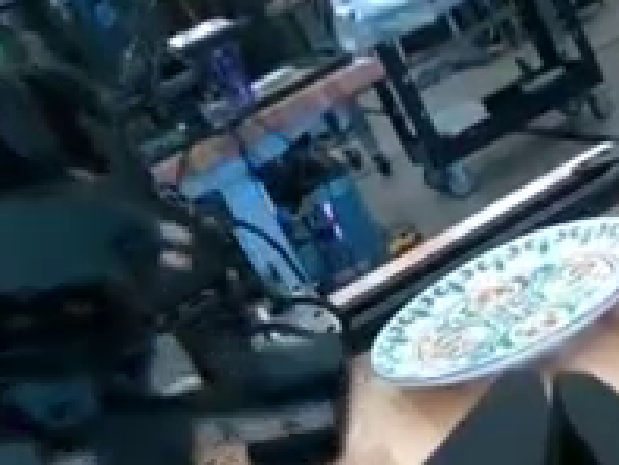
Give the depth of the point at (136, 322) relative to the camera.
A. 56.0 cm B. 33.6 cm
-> B
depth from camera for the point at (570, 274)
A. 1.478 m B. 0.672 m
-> B
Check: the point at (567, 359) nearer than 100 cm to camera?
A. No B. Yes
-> B
